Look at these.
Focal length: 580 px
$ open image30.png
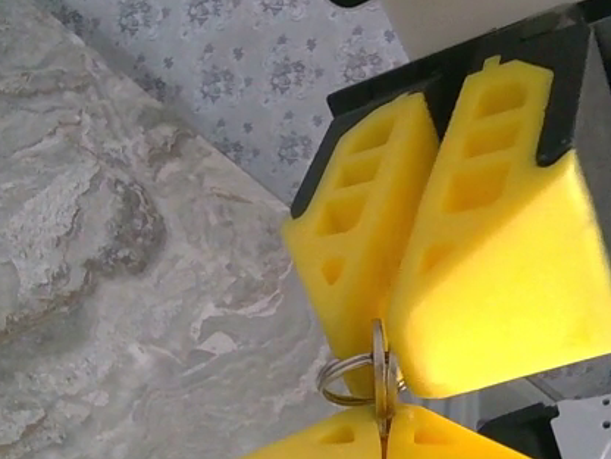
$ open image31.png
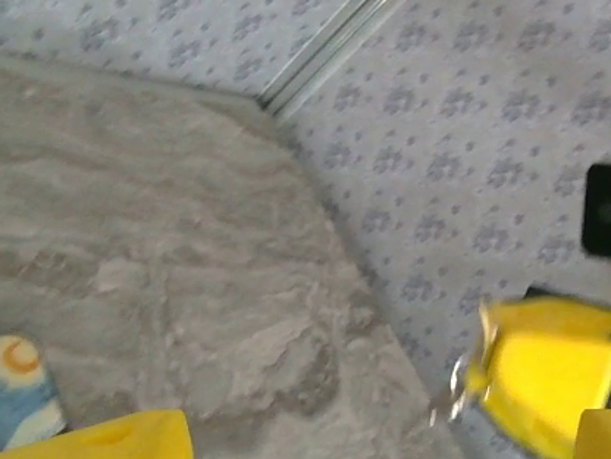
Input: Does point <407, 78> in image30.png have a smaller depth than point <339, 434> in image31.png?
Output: yes
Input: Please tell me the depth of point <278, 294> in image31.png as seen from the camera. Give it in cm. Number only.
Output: 65.2
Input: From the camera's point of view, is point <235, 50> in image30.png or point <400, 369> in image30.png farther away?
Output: point <235, 50> in image30.png
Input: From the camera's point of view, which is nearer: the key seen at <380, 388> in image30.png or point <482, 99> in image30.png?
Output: key seen at <380, 388> in image30.png
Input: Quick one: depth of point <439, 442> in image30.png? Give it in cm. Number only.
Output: 7.7
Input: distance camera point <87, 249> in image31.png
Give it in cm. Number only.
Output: 52.1
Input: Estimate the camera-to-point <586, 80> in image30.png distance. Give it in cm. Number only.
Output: 9.3
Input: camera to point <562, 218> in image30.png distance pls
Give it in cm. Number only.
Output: 7.9
